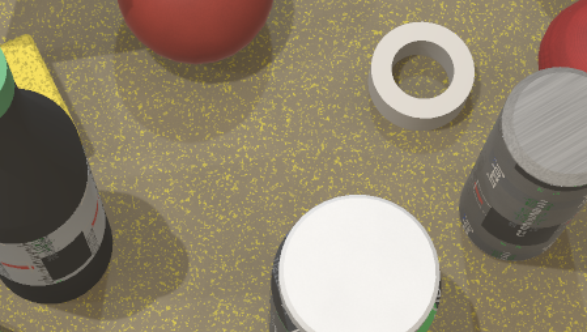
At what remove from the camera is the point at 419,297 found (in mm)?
587

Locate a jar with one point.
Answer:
[352, 294]

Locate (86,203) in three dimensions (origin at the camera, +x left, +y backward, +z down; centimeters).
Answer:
(8.8, -59.8, 1.6)

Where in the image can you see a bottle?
(13, 173)

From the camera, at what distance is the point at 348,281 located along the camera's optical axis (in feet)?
1.93

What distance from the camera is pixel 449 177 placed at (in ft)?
2.35

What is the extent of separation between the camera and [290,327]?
1.967ft

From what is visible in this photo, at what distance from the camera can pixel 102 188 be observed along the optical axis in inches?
27.87

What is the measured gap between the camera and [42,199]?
552 millimetres

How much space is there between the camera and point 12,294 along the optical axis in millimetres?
690

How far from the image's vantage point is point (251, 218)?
705 mm

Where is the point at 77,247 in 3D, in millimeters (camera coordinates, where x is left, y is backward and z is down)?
(95, -623, 36)
